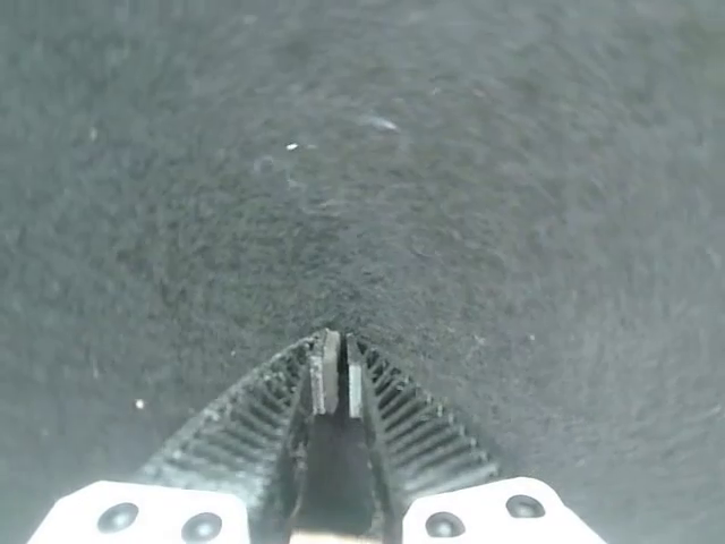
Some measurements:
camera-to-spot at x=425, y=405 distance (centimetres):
10.7
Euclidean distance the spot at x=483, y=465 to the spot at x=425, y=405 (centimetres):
1.8
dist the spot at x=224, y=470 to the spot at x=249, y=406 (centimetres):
1.7
